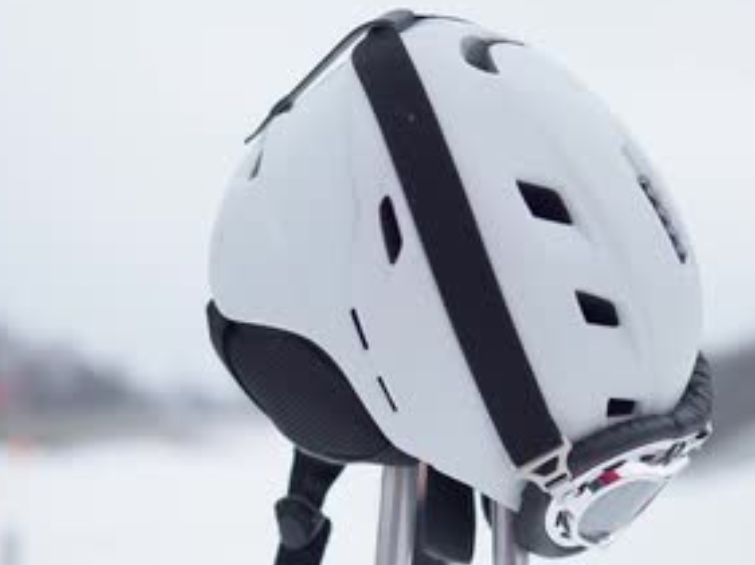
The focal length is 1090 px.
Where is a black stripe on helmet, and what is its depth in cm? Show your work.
Location: (455, 248)
Edge pixels: (374, 28), (536, 464)
Size in the image = sqrt((536 - 374)**2 + (464 - 28)**2) = 465 px
True size ~ 22.6 cm
Depth = focal length * true size / size in the image = 1090 * 22.6 / 465 = 53.0 cm
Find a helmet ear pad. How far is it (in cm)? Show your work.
Location: (302, 391)
Edge pixels: (208, 313), (407, 464)
Size in the image = sqrt((407 - 208)**2 + (464 - 313)**2) = 250 px
True size ~ 14.0 cm
Depth = focal length * true size / size in the image = 1090 * 14.0 / 250 = 61.0 cm
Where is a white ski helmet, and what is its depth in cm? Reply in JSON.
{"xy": [450, 308], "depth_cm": 53.1}
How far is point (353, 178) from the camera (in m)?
0.571
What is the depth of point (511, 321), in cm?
53.0
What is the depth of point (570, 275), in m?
0.540
